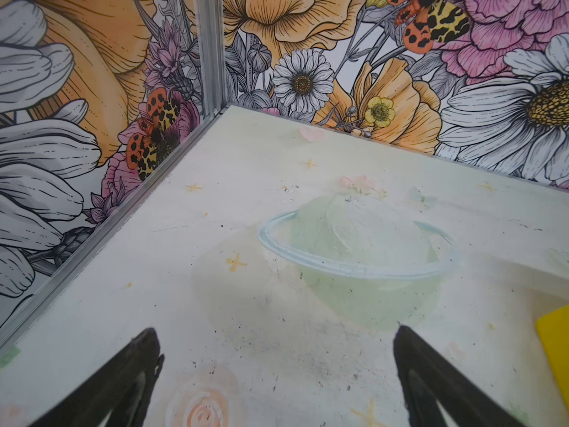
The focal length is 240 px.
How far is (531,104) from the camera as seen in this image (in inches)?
16.18

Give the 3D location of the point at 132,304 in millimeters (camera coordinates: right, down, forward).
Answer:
(-154, 86, 242)

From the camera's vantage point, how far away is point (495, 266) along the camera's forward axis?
12.90 inches

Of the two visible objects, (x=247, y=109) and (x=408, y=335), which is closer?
(x=408, y=335)

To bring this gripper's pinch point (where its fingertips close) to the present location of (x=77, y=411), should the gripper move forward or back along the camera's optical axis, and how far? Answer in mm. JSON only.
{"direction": "back", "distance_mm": 37}

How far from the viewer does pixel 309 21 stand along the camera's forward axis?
1.387ft

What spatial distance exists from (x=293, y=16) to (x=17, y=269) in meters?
0.523

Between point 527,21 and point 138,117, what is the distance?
1.944 feet

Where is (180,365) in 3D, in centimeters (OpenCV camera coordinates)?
(-9.3, 12.7, 21.6)

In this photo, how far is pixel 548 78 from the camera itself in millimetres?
384

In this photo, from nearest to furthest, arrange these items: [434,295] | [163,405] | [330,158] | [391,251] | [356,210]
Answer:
1. [163,405]
2. [434,295]
3. [391,251]
4. [356,210]
5. [330,158]

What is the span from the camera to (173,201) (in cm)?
33.1

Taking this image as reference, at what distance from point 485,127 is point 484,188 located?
11.2 centimetres

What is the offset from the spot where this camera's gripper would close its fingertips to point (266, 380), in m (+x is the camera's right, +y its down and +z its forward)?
(-0.014, 0.091, 0.122)

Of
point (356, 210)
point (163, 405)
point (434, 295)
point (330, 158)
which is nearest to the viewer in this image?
point (163, 405)

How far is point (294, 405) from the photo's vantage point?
20.9 cm

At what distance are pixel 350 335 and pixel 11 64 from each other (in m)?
0.389

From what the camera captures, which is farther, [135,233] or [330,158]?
[330,158]

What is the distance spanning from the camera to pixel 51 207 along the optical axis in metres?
0.268

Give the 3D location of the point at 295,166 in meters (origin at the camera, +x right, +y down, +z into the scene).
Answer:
(0.019, -0.077, 0.413)

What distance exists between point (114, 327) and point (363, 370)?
0.784 feet

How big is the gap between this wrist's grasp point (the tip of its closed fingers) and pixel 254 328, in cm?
16.1

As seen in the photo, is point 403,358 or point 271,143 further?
point 271,143

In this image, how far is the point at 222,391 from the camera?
209mm

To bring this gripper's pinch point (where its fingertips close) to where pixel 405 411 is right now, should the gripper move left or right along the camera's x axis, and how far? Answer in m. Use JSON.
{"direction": "right", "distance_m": 0.109}

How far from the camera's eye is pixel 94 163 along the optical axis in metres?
0.307

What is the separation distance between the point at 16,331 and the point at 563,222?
74.1 cm
